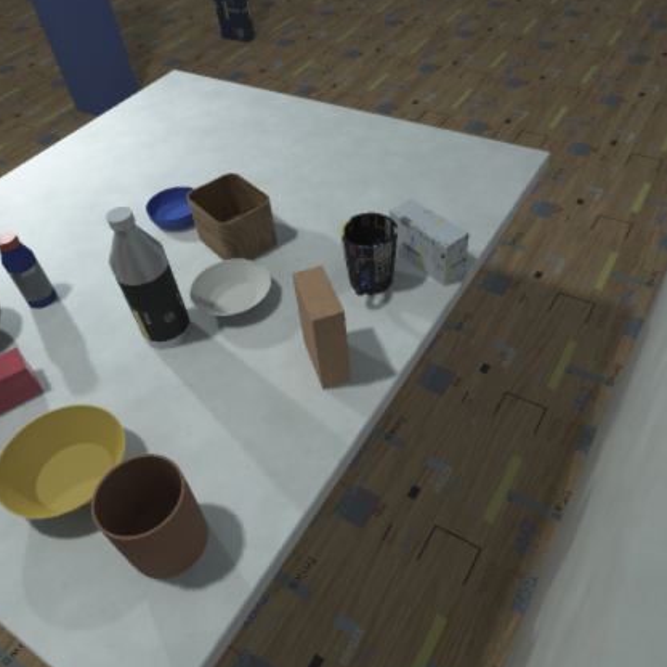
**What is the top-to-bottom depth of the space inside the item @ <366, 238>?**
87 mm.

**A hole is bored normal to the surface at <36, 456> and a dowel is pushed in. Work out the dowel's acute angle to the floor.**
35°.

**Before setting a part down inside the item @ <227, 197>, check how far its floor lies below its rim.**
77 mm.

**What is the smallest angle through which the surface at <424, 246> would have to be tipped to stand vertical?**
0°.

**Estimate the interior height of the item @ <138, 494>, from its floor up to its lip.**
93 mm.

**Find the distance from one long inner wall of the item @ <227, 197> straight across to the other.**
88 mm.

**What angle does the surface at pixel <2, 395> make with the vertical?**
0°.

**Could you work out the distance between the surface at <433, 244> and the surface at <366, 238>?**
99 mm.

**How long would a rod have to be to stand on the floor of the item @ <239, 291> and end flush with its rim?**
22 mm.

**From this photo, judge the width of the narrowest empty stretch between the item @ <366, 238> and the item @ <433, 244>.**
28 mm.

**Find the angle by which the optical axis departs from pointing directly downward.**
43°.

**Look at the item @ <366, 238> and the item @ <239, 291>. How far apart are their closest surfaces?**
110 mm.

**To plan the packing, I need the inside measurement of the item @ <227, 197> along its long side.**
111 mm.

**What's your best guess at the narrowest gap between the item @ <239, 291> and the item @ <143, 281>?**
12 mm.

